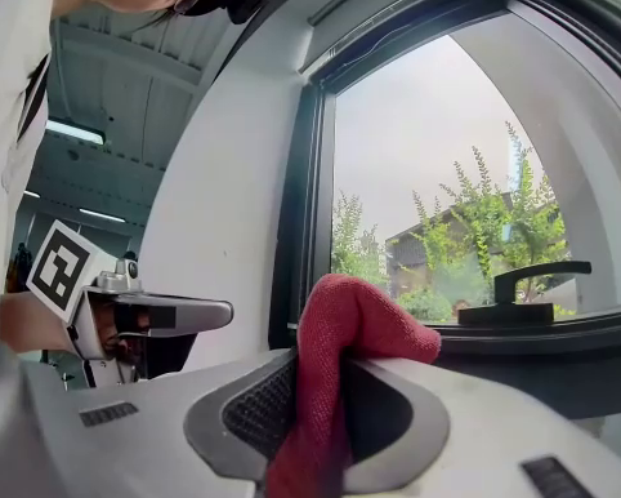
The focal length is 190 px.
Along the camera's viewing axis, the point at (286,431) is 79 mm out.
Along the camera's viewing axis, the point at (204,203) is 311 mm out.
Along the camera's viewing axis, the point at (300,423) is 82 mm out.
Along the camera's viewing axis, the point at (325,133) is 521 mm out.
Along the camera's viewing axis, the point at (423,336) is 86 mm out.
